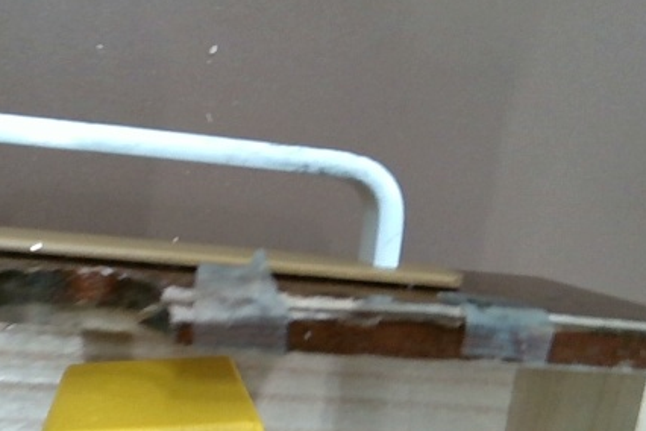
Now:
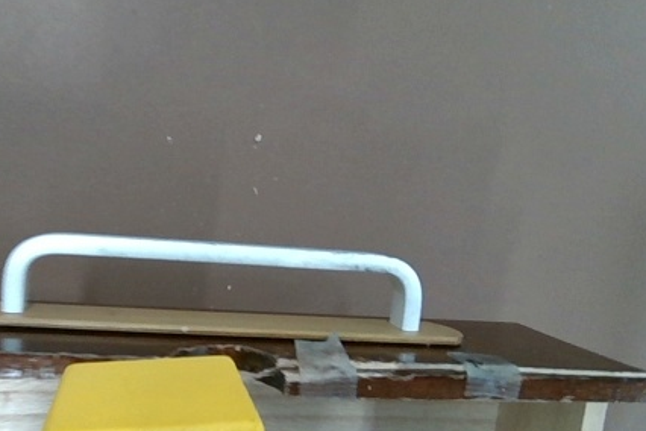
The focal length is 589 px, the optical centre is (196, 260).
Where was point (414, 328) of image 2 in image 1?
[392, 263]
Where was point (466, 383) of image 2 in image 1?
[464, 334]
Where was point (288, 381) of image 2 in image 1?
[176, 321]
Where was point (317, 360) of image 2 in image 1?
[226, 290]
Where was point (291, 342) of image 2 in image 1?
[195, 268]
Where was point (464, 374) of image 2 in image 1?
[462, 320]
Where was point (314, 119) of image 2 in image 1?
[285, 27]
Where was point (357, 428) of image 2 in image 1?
[316, 414]
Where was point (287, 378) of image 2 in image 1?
[174, 317]
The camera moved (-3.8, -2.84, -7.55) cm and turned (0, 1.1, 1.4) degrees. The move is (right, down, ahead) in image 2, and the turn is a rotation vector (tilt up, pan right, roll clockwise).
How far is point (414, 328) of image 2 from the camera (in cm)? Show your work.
Match in image 1: (392, 263)
Lens distortion: small
Corrected for the turn = (392, 263) rotated by (0, -1.1, -1.4) degrees = (380, 258)
Parallax in y = 258 - 328 = -70 px
Pixels from centre = 258 - 260 = -2 px
Depth = (focal length × move down - pixels from centre × move ahead) / parallax = (589 × (-2.84) - (-2) × (-7.55)) / (-70) = (-1672.76 - 15.1) / (-70) = -1687.86 / (-70) = 24.1 cm
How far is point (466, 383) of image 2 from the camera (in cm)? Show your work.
Match in image 1: (464, 334)
Lens distortion: small
Corrected for the turn = (464, 334) rotated by (0, -1.1, -1.4) degrees = (452, 327)
Parallax in y = 327 - 383 = -56 px
Pixels from centre = 327 - 260 = 67 px
Depth = (focal length × move down - pixels from centre × move ahead) / parallax = (589 × (-2.84) - 67 × (-7.55)) / (-56) = (-1672.76 - (-505.85)) / (-56) = -1166.91 / (-56) = 20.8 cm
